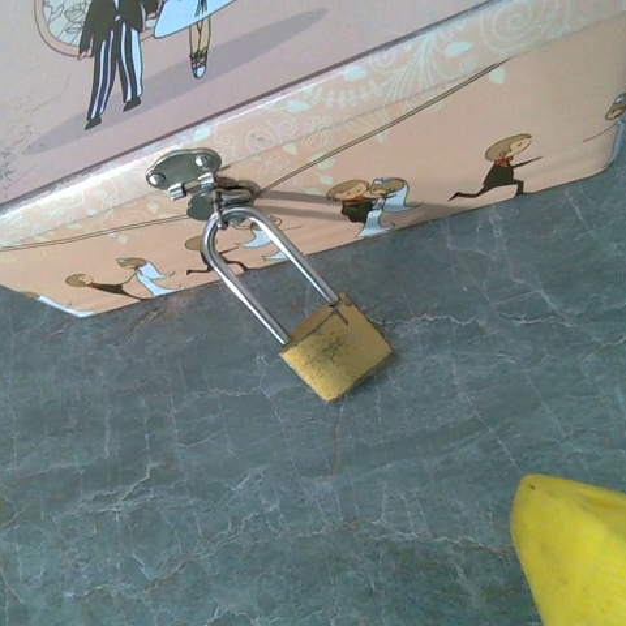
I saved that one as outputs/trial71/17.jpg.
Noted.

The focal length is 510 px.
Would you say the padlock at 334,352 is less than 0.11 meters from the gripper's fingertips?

yes

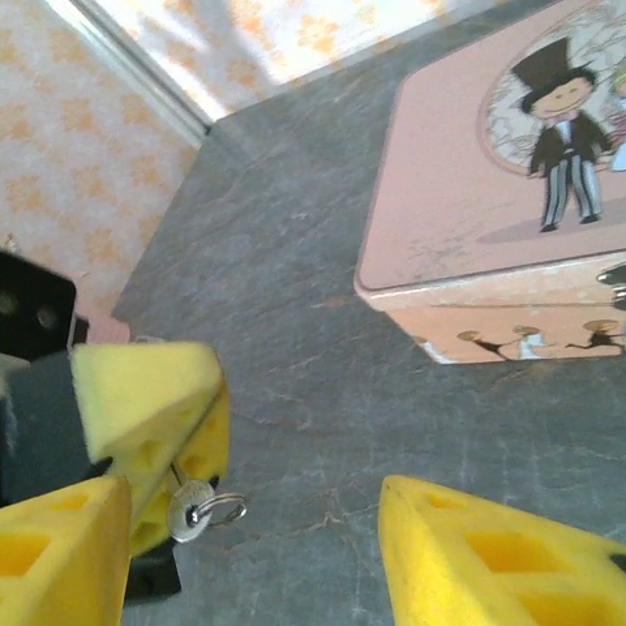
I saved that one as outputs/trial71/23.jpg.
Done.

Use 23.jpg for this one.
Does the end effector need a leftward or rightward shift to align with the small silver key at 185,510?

left

